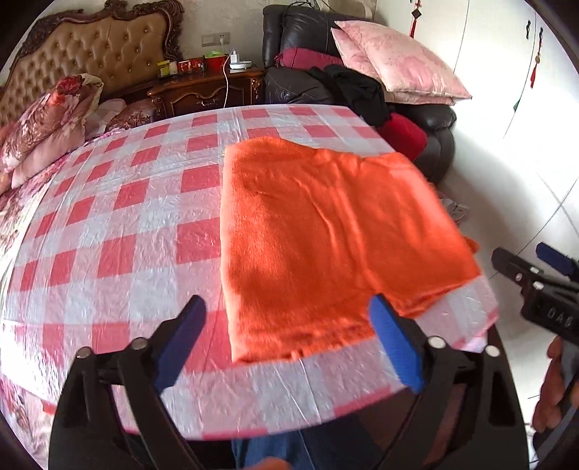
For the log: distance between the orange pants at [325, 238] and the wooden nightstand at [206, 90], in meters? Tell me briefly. Close to 1.030 m.
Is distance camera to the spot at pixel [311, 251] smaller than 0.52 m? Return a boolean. true
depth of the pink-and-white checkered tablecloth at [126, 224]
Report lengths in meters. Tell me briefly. It's about 0.239 m away.
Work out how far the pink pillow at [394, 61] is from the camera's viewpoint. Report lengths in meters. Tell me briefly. I'd estimate 0.611 m.
